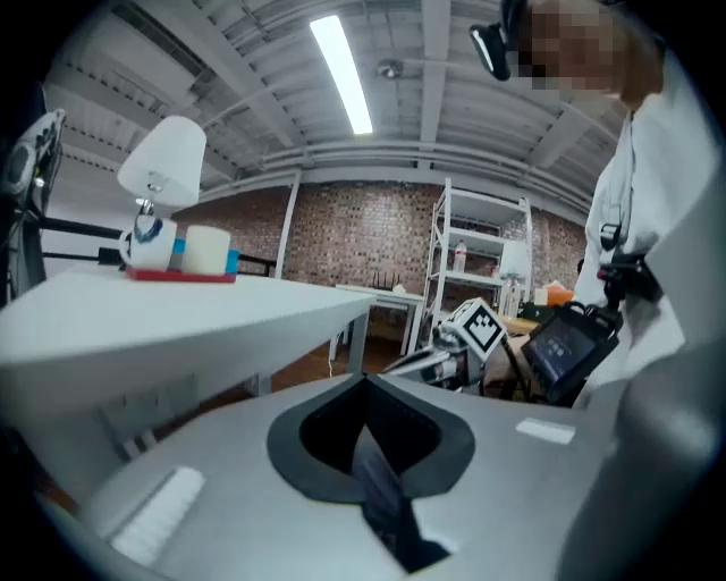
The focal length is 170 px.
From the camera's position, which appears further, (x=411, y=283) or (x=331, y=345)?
(x=411, y=283)

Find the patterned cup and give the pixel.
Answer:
(151, 237)

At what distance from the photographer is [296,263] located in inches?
100.76

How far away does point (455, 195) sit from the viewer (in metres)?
1.511

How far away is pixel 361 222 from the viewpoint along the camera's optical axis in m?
2.353

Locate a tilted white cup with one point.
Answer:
(166, 158)

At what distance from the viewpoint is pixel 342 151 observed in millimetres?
2045

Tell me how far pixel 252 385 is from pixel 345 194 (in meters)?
2.714

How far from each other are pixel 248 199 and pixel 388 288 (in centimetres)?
316.6

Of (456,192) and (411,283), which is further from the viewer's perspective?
(411,283)

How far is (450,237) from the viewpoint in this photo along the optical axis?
1649mm

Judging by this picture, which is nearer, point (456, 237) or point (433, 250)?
point (456, 237)

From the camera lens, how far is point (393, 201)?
2261 mm

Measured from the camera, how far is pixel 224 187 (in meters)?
2.734

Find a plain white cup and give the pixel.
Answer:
[208,250]

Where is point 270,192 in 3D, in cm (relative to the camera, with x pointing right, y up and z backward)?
(-167.2, 177.6, -264.1)

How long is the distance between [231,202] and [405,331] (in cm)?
410.5

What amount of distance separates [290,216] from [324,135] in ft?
4.498

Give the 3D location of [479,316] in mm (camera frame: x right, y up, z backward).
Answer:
(161, -36, -211)

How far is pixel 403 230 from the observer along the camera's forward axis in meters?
2.239
